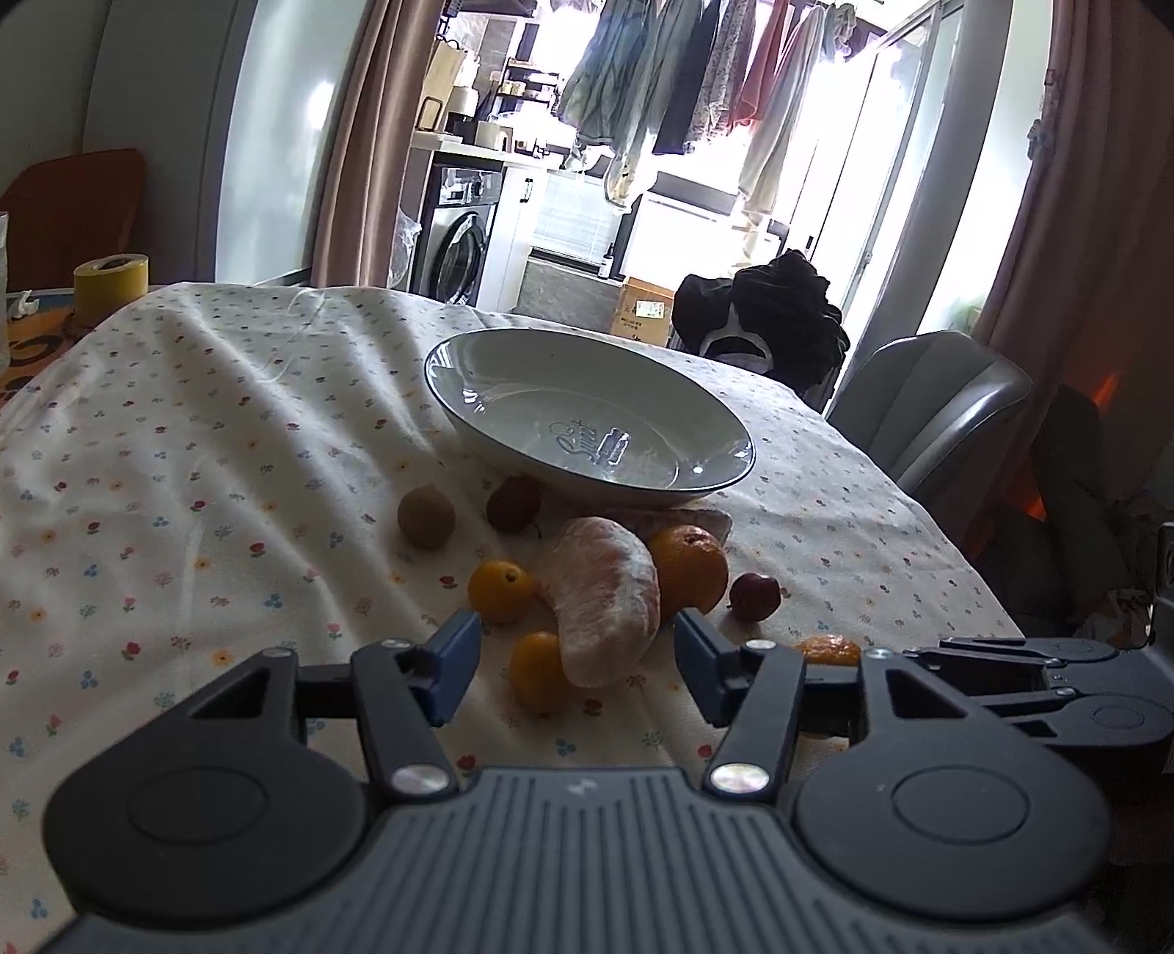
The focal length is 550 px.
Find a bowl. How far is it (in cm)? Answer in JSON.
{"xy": [585, 415], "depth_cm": 36.8}
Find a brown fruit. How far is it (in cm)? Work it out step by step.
Pixel: (425, 514)
Edge pixels: (404, 495), (448, 539)
Size in the image = sqrt((448 - 404)^2 + (539 - 495)^2) = 62 px
Physical size: about 2.7 cm
Distance = focal length * physical size / size in the image = 550 * 2.7 / 62 = 24.0 cm
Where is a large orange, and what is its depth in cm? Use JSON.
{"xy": [687, 555], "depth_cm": 22.4}
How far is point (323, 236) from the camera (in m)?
1.013
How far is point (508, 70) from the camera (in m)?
2.195
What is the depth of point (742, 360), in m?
1.231
